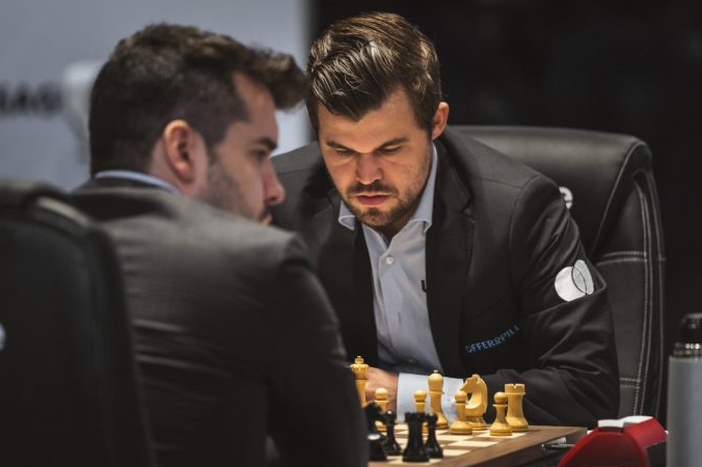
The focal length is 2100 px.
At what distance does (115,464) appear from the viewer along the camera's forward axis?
6.67 feet

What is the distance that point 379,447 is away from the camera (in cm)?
282

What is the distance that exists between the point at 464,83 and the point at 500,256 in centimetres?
368

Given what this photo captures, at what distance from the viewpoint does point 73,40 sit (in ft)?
24.8

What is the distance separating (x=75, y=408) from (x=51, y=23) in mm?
5726

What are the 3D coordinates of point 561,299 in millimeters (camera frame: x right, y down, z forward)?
(394, 124, 3930)

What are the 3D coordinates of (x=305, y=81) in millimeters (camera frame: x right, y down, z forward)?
(-61, -205, 2819)

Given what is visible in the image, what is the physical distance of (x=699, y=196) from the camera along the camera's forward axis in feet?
26.4

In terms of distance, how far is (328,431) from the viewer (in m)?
2.42

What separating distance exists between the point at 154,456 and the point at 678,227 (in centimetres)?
618

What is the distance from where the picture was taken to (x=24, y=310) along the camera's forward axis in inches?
80.2

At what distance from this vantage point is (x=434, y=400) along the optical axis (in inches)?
131

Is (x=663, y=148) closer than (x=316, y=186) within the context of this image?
No

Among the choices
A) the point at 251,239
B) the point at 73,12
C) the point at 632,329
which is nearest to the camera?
the point at 251,239

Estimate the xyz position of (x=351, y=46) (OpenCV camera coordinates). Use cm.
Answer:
(0, -37, 410)

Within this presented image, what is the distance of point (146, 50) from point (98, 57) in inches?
198

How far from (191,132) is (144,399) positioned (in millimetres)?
428

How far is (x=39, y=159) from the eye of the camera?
7.62m

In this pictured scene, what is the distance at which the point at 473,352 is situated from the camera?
4036 millimetres

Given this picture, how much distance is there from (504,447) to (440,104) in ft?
4.56

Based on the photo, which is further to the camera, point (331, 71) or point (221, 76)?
point (331, 71)

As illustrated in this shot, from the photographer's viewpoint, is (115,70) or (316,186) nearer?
(115,70)

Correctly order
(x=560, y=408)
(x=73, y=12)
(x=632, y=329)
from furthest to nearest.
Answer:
1. (x=73, y=12)
2. (x=632, y=329)
3. (x=560, y=408)
